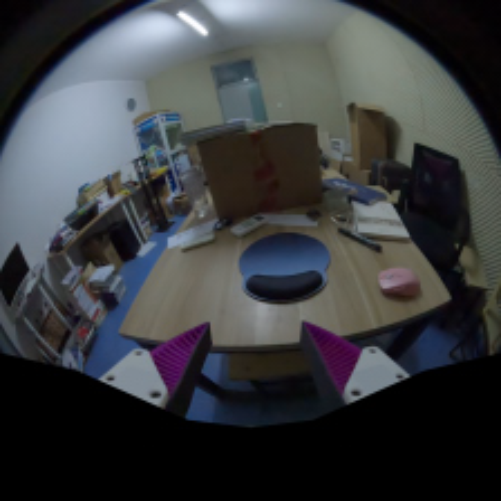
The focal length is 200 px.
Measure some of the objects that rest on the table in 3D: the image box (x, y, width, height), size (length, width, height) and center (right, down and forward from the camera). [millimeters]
1. pink computer mouse: [378, 268, 42, 29], [108, 54, 35], [314, 69, 317] mm
2. blue mouse pad: [239, 233, 92, 69], [232, 223, 24], [86, 24, 467] mm

